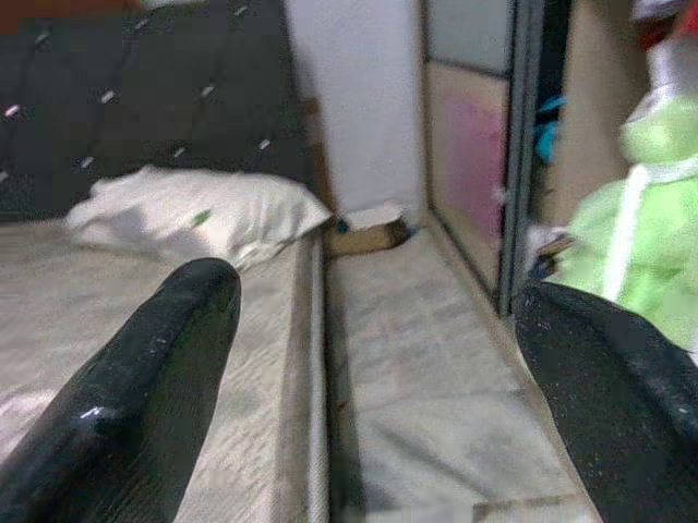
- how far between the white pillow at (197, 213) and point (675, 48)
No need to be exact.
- ~878mm
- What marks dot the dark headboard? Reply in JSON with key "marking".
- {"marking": "small shiny studs"}
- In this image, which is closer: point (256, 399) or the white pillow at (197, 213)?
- point (256, 399)
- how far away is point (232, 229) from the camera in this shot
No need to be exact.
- ~932mm
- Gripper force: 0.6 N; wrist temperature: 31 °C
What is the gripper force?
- The gripper force is 0.6 N.
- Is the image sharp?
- No, the image is grainy and somewhat blurry.
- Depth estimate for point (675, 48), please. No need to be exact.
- ~641mm
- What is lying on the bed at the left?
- A white pillow
